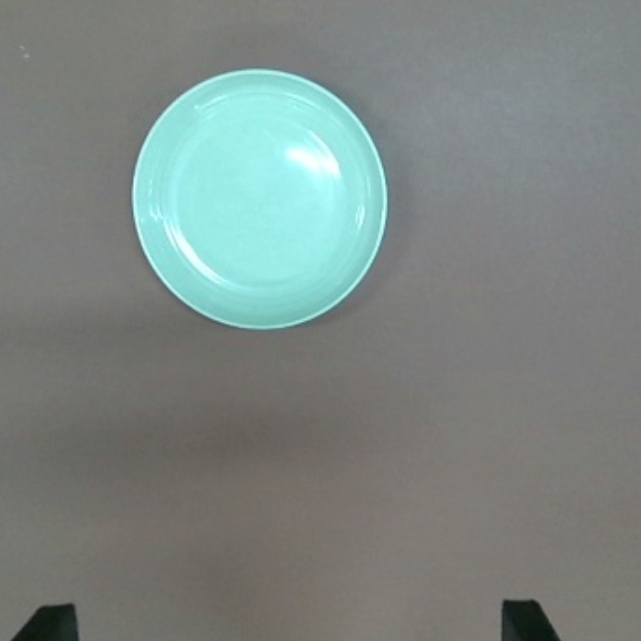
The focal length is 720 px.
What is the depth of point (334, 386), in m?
0.609
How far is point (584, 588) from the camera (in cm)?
64.0
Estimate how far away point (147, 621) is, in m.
0.661
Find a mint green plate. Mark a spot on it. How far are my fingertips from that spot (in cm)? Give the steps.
Where the fingertips would meet: at (290, 614), depth ≈ 16.4 cm
Mint green plate: at (262, 201), depth ≈ 57.8 cm
Forward = object depth − fingertip depth = 57.8 − 16.4 = 41.4 cm
Right of the fingertips ≈ -5.0 cm
Down from the fingertips ≈ -18.2 cm
Total distance = √(forward² + right² + down²) = √(41.4² + (-5.0)² + (-18.2)²) = 45.5 cm
